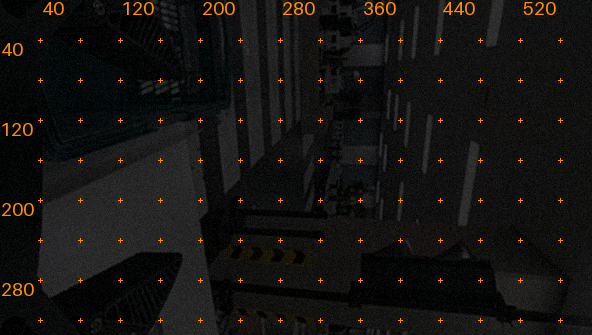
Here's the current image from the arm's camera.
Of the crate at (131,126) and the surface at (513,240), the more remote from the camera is the surface at (513,240).
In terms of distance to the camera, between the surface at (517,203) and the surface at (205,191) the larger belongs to the surface at (517,203).
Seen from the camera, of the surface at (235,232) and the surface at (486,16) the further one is the surface at (486,16).
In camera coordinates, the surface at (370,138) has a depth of 13.84 m.
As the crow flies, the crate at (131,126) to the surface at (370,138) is 14.09 m.
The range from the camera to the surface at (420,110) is 6.90 m.
